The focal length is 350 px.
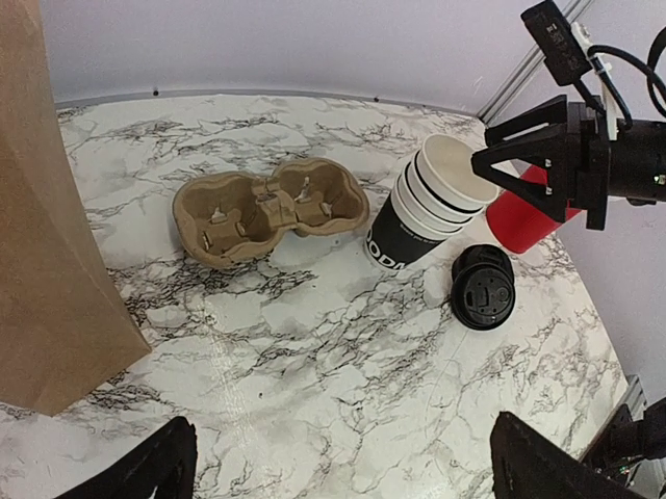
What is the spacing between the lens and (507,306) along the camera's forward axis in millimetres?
411

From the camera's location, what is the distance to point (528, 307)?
1.626ft

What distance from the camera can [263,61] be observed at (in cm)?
49.3

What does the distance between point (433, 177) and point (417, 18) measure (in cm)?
40.7

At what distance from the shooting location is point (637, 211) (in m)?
0.530

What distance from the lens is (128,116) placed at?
0.396m

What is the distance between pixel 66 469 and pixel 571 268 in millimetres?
831

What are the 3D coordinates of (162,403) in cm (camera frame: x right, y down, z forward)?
(-15.4, 12.9, 26.3)

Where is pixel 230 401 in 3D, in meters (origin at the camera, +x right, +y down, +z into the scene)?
(-0.098, 0.130, 0.287)

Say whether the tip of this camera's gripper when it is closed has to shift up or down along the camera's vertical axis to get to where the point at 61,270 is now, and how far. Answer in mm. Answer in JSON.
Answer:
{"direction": "up", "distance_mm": 47}

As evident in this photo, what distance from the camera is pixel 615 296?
0.595 m

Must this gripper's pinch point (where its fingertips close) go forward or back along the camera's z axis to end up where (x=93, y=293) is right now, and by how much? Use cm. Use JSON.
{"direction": "forward", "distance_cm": 5.2}

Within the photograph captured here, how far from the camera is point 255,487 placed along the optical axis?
0.838 ft

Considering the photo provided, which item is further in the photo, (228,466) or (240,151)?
(240,151)

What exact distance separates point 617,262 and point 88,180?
36.32 inches

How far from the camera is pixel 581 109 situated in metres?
0.191

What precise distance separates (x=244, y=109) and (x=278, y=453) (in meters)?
0.451

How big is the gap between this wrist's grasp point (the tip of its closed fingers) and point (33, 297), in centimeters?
13.6

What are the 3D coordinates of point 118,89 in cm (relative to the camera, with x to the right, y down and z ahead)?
(-33.5, -25.2, 41.9)

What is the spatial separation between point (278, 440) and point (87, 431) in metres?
0.173

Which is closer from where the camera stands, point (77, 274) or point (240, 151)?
point (77, 274)

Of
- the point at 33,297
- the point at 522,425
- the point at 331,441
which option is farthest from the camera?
the point at 331,441

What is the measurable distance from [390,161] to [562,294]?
1.291 ft

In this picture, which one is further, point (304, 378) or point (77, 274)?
point (304, 378)

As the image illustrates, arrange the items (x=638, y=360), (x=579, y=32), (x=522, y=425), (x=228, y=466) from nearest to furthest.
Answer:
(x=522, y=425)
(x=579, y=32)
(x=228, y=466)
(x=638, y=360)

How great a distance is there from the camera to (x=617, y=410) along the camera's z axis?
18.47 inches

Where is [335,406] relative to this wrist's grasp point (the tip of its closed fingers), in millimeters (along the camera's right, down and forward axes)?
(-5, 93, 227)
